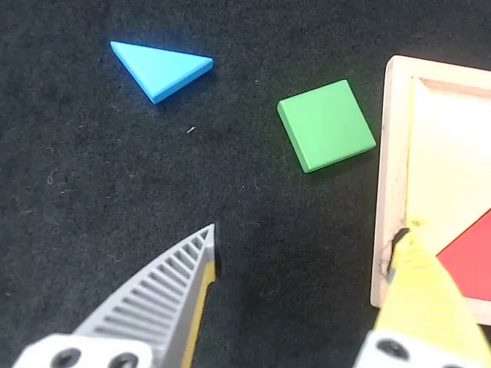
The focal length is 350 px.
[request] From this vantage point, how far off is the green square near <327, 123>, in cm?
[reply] 16.1 cm
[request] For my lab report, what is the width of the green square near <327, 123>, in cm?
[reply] 3.6 cm
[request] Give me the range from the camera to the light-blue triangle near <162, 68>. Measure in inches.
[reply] 6.4 in
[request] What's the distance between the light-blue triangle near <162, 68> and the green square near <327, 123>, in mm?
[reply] 80 mm
